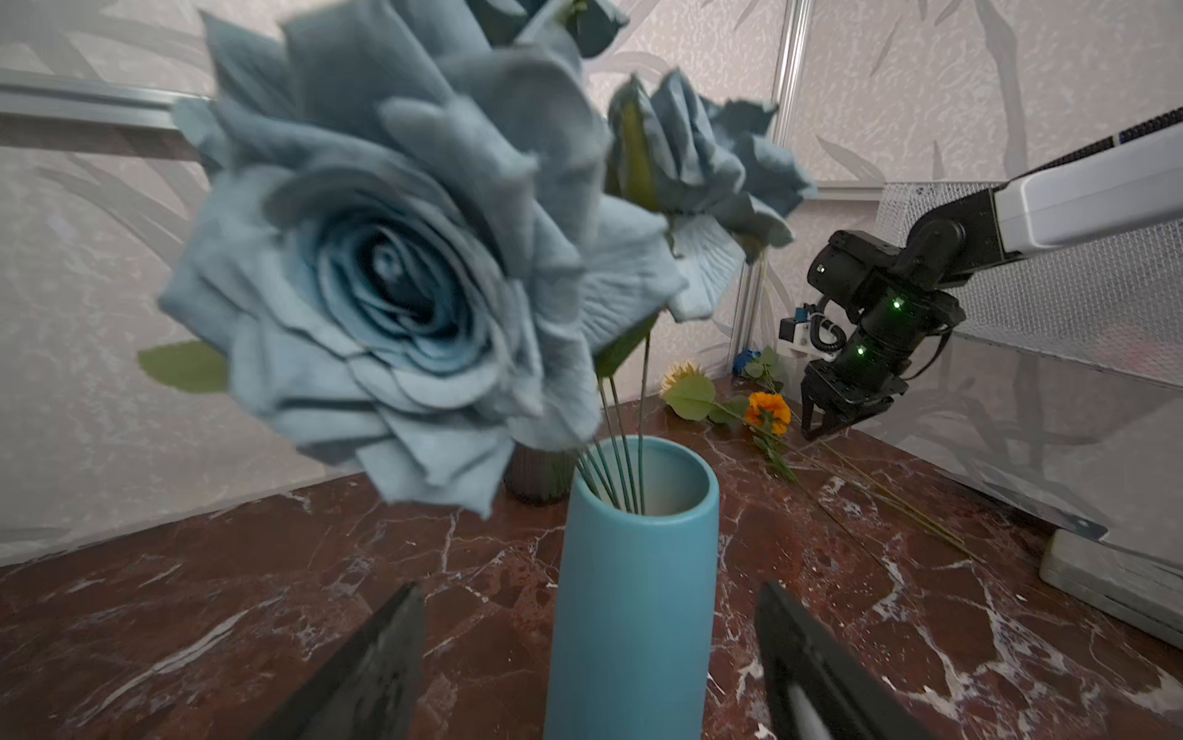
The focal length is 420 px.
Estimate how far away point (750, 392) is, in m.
0.85
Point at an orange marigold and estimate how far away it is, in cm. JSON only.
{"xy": [761, 402], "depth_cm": 69.6}
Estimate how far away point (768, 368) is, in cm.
88.2
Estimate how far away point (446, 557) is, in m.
0.43
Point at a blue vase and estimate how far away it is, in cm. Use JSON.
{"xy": [634, 610], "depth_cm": 17.8}
